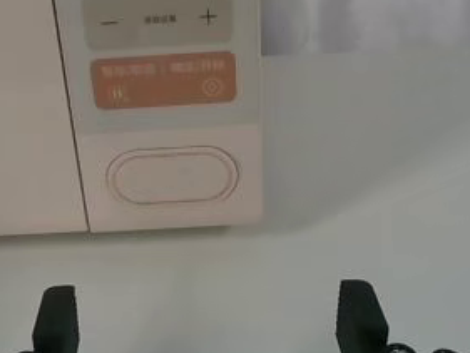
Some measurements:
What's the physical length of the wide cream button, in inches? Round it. Maybe 2 inches.
